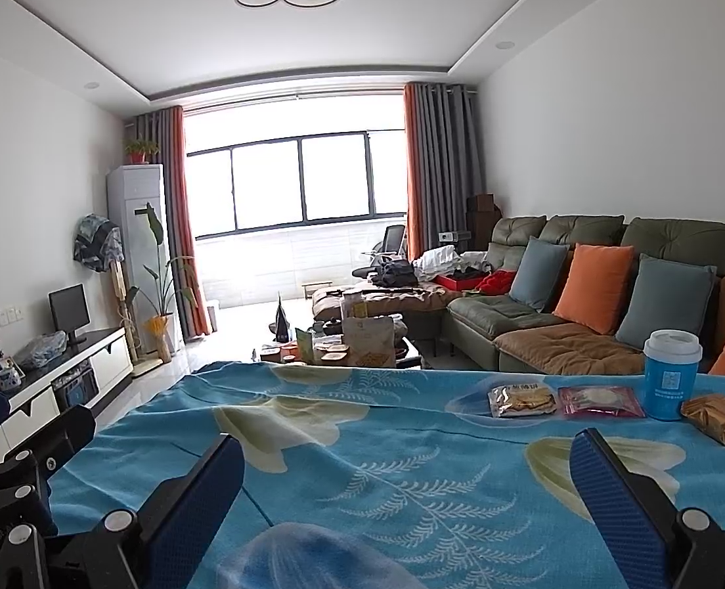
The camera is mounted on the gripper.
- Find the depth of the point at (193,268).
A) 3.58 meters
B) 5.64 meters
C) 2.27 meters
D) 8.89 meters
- A) 3.58 meters
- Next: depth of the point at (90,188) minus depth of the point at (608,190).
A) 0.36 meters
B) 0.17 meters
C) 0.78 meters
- C) 0.78 meters
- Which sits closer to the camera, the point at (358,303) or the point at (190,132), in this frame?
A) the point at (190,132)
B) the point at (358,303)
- B) the point at (358,303)
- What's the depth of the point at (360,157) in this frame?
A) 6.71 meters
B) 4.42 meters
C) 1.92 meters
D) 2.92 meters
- B) 4.42 meters
